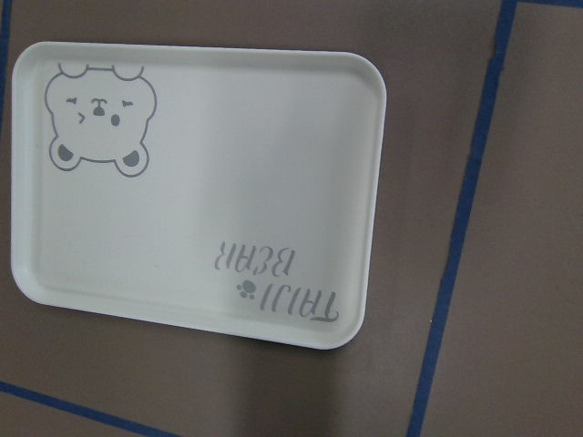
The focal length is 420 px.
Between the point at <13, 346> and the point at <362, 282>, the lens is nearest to the point at <362, 282>.
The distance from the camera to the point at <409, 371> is 32.8 cm.
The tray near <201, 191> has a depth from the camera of 34.3 cm.
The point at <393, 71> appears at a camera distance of 30.8 cm.
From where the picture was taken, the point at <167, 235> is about 35.2 cm away.
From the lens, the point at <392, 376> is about 33.0 cm away.
